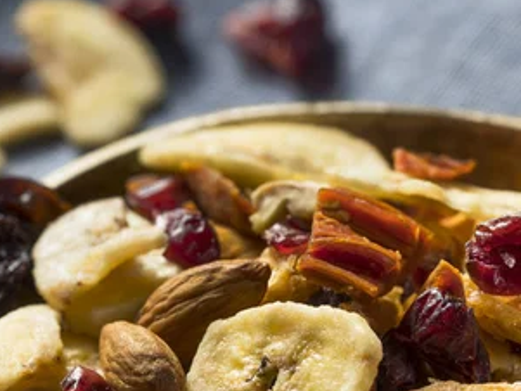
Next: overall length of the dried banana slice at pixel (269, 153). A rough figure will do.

38 millimetres or so.

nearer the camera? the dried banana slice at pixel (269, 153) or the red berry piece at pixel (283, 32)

The dried banana slice, it seems.

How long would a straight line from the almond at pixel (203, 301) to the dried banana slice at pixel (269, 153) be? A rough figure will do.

Estimated: 46 millimetres.

